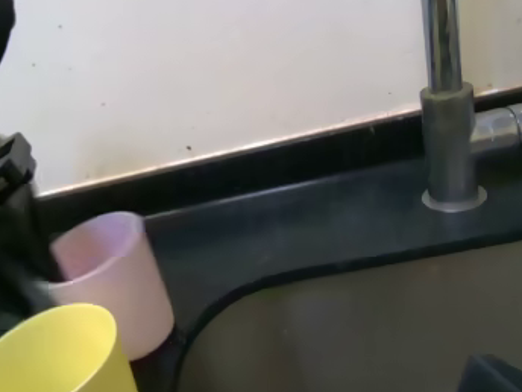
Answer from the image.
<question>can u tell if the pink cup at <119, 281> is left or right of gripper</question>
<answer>For the pink cup at <119, 281>, it's left.</answer>
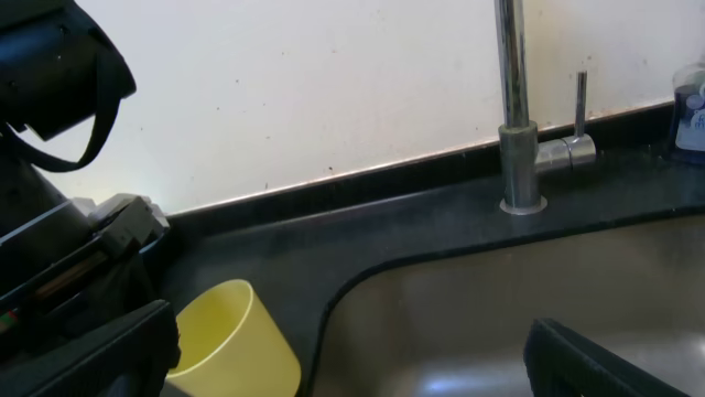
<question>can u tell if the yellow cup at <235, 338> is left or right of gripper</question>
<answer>For the yellow cup at <235, 338>, it's left.</answer>
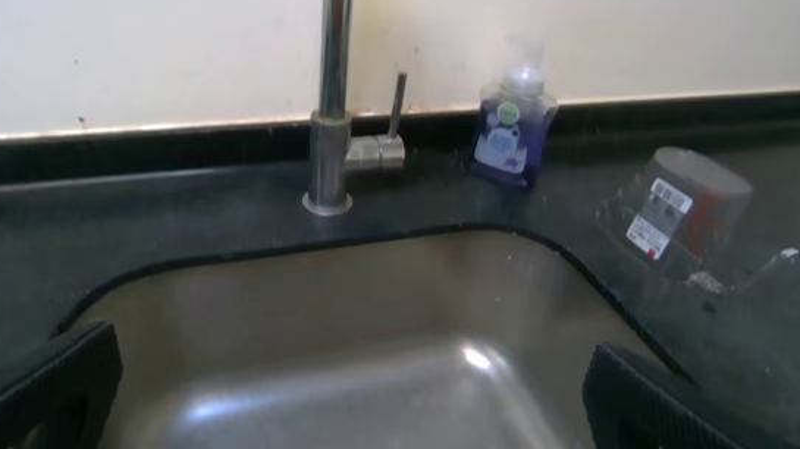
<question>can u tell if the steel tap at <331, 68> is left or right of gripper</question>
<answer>For the steel tap at <331, 68>, it's left.</answer>
